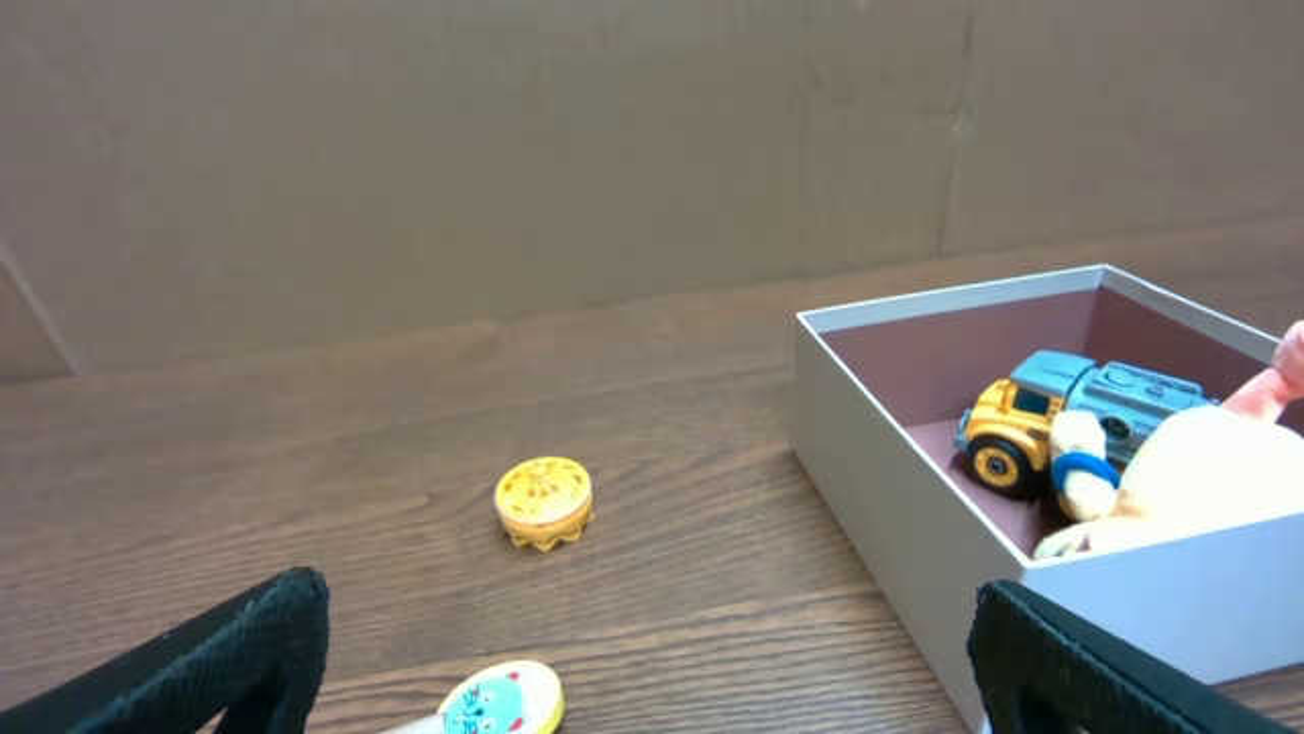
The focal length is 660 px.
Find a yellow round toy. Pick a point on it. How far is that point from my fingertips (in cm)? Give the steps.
Where the fingertips would meet: at (647, 604), depth ≈ 9.5 cm
Yellow round toy: at (545, 490), depth ≈ 34.8 cm
Forward = object depth - fingertip depth = 34.8 - 9.5 = 25.3 cm
Right of the fingertips ≈ -5.6 cm
Down from the fingertips ≈ 3.0 cm
Total distance = sqrt(forward^2 + right^2 + down^2) = sqrt(25.3^2 + (-5.6)^2 + 3.0^2) = 26.1 cm
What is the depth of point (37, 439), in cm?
48.6
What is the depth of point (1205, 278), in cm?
55.9
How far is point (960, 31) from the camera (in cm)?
54.8
